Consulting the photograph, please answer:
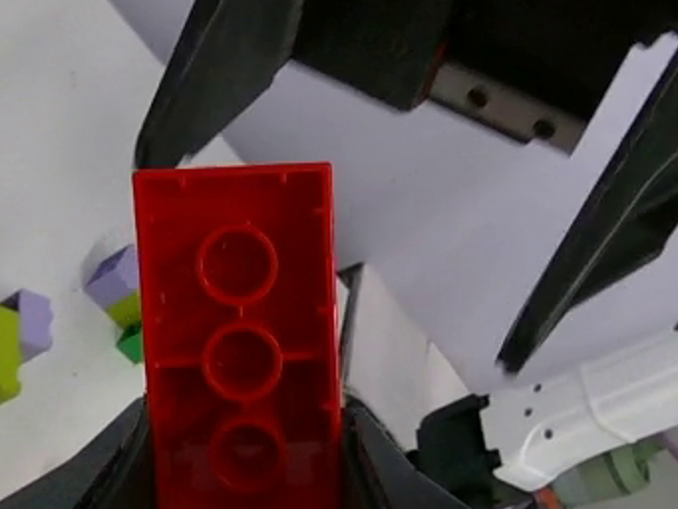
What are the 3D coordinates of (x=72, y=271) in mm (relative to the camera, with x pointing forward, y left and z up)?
(491, 171, -11)

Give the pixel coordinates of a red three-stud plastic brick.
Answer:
(241, 350)

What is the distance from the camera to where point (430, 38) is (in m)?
0.211

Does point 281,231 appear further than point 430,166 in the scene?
No

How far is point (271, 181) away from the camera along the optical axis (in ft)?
0.415

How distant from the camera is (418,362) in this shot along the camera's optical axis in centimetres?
86.7

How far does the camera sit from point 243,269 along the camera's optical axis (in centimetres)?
12.6

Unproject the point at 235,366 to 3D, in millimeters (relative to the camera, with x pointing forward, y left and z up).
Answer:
(125, 17, -18)

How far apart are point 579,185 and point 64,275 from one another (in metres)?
0.507

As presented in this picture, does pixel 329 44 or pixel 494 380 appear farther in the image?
pixel 494 380

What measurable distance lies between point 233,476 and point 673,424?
44.4 centimetres

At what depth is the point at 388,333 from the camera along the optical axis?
836mm

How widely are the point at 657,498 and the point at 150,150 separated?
1226 mm

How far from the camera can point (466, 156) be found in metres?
0.768

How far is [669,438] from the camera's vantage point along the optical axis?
1.098 metres

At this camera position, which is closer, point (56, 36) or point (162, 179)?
point (162, 179)

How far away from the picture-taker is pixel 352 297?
81.5cm

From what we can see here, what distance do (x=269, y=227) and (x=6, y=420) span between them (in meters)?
0.332
